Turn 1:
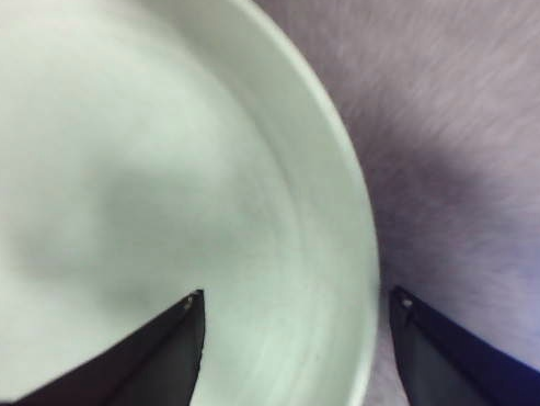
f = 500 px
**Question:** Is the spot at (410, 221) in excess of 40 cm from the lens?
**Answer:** No.

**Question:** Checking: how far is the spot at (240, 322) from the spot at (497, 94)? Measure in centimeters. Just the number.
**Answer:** 10.8

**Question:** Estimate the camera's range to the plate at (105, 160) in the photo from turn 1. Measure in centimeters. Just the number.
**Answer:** 16.4

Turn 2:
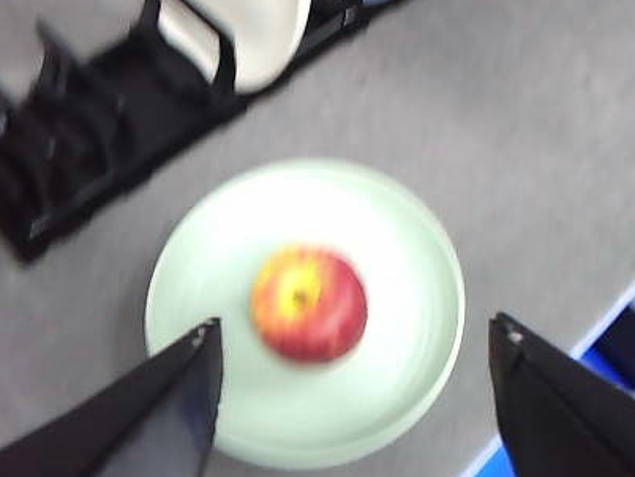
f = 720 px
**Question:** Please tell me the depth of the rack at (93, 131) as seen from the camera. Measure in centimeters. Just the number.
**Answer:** 52.9

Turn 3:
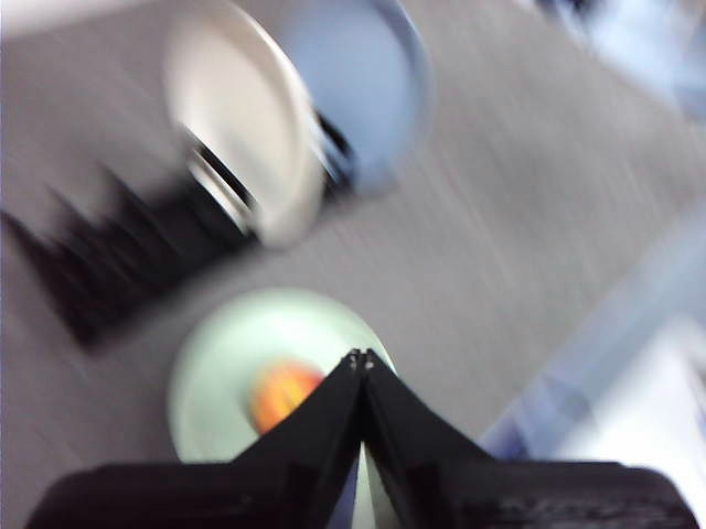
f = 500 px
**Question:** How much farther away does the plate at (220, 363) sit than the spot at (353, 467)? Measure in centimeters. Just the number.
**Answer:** 35.2

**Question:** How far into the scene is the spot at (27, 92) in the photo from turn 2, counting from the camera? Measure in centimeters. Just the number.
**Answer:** 58.2

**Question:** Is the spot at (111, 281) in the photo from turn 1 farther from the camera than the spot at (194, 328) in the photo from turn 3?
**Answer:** No.

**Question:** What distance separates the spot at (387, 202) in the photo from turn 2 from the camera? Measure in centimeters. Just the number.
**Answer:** 50.0

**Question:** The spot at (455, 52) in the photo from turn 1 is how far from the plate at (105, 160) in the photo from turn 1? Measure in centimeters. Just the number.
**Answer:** 11.6

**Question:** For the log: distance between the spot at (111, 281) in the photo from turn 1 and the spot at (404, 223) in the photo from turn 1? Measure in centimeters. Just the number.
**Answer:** 9.7

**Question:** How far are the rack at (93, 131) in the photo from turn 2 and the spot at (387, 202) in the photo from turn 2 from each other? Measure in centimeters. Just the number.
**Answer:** 22.0

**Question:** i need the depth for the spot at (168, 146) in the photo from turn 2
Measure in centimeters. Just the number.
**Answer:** 53.4

